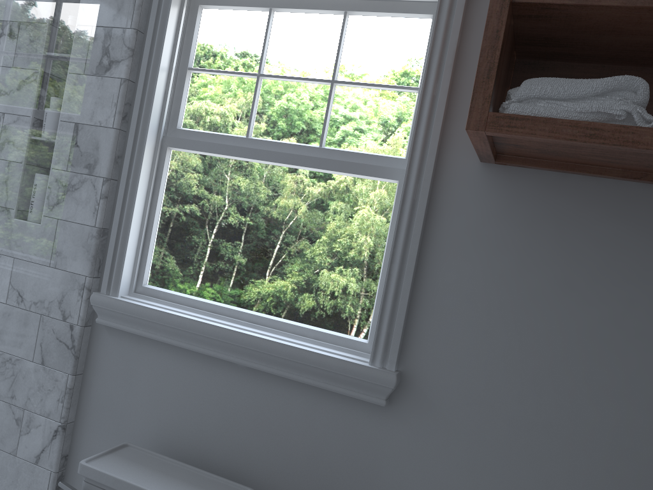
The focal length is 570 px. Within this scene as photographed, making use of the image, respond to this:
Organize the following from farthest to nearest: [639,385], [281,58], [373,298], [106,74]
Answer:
1. [281,58]
2. [373,298]
3. [106,74]
4. [639,385]

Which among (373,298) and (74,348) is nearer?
(74,348)

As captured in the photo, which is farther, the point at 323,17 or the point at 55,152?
the point at 323,17

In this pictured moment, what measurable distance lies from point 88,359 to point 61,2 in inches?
171

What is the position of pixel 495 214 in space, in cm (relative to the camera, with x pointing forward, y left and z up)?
(144, -43, 8)

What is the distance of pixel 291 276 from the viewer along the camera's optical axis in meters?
13.9

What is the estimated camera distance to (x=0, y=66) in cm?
459

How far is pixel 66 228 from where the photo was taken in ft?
14.8

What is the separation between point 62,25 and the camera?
198 inches

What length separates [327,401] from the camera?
1575 mm

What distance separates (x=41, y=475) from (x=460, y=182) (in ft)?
12.2

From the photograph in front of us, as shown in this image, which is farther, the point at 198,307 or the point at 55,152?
the point at 55,152

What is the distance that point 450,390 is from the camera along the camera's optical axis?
1.46 m

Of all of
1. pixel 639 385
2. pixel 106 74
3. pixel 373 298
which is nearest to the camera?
pixel 639 385

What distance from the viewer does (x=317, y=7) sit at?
1714 millimetres

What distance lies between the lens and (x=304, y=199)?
46.5 ft

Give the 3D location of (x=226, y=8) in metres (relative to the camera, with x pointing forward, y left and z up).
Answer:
(1.83, 0.33, 0.77)

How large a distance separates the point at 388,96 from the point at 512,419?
45.5 ft

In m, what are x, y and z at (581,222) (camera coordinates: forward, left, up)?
(1.37, -0.62, 0.05)

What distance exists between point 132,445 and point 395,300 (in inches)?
35.4

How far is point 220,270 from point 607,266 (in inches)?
507

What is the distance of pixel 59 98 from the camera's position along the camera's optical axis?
4825mm

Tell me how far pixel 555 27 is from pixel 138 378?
1519mm
